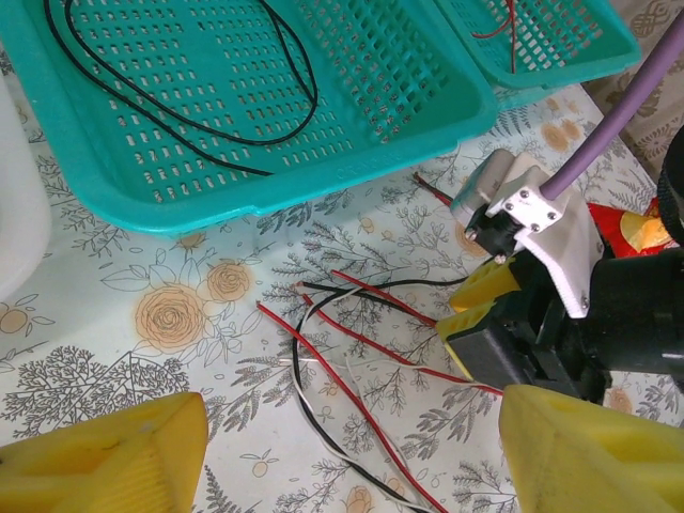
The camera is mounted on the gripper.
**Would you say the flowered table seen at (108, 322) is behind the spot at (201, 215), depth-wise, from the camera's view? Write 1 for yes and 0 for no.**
1

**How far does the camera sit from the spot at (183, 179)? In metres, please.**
0.284 metres.

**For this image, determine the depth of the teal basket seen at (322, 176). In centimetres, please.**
20.3 centimetres.

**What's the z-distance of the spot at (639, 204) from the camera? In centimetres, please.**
51.5 centimetres.

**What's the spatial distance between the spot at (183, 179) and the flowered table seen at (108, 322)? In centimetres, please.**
10.5 centimetres.

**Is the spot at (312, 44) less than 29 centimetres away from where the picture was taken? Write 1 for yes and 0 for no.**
0

